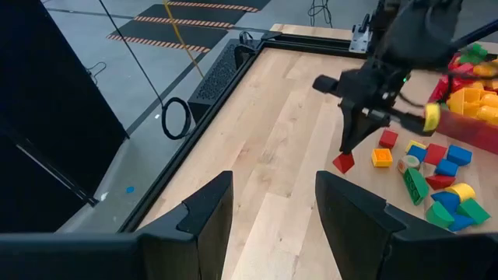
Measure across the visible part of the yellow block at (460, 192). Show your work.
Physical size ≈ 3.2 cm
Edges: (458, 183), (462, 202)
Size in the image = √((462 - 458)² + (202 - 183)²) = 19 px
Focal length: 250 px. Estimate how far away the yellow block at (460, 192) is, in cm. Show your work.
Distance from the camera = focal length × physical size / size in the image = 250 × 3.2 / 19 = 42.1 cm
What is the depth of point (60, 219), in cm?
138.2
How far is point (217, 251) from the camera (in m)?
0.08
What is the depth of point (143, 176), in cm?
161.2
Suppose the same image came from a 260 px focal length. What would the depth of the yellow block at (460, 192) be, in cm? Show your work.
Distance from the camera = focal length × physical size / size in the image = 260 × 3.2 / 19 = 43.8 cm
